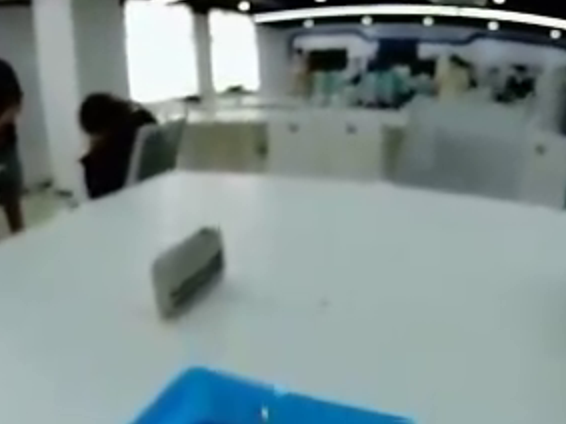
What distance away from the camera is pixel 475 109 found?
1.38 metres

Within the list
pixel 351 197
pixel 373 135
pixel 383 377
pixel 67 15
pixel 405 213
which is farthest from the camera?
pixel 67 15

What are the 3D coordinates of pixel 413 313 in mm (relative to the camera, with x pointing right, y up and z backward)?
(147, -110, -451)

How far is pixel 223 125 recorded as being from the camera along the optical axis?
3734 millimetres

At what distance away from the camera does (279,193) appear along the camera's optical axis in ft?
3.06

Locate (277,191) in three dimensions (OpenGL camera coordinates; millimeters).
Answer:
(-13, 47, -948)

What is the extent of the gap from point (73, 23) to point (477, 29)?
5.02 m

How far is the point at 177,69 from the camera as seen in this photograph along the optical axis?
18.621ft

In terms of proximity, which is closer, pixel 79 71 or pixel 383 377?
pixel 383 377

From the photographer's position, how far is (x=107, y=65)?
4.11 m

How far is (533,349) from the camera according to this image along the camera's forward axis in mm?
369

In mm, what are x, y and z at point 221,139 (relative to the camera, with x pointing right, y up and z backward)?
(-552, 665, -3779)

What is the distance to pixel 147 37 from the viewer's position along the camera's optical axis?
5166 mm

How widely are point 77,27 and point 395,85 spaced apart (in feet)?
12.74

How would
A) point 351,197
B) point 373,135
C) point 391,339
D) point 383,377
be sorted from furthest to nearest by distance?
1. point 373,135
2. point 351,197
3. point 391,339
4. point 383,377

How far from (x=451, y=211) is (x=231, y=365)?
1.889 ft

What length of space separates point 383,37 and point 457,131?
4.64 m

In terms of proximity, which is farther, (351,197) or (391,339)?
(351,197)

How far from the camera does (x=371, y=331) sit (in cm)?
42.1

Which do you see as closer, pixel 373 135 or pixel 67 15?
pixel 373 135

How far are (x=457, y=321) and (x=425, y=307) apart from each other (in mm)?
44

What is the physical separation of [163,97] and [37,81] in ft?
5.78

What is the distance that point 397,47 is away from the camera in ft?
17.70
